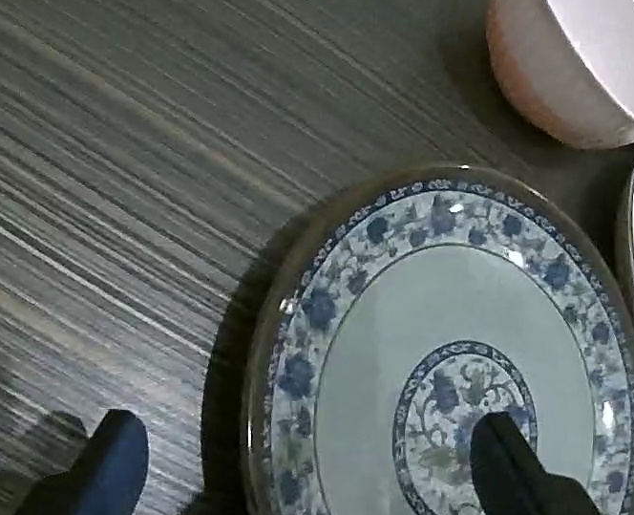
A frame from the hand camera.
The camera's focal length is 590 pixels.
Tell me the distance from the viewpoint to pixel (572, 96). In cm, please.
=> Its depth is about 23.5 centimetres.
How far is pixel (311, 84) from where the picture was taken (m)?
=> The camera is 0.228 metres from pixel (311, 84).
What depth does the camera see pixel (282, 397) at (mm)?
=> About 169 millimetres.
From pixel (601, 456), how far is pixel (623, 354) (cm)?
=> It's about 4.9 centimetres.
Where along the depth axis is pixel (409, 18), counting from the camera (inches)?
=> Maybe 10.6 inches.
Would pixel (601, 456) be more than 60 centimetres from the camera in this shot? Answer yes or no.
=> no
